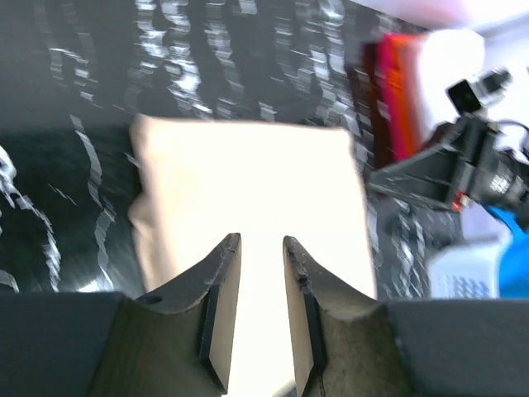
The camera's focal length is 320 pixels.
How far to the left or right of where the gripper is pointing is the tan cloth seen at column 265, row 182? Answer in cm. My estimate is 0.1 centimetres to the right.
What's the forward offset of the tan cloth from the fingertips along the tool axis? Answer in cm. About 10.5 centimetres.
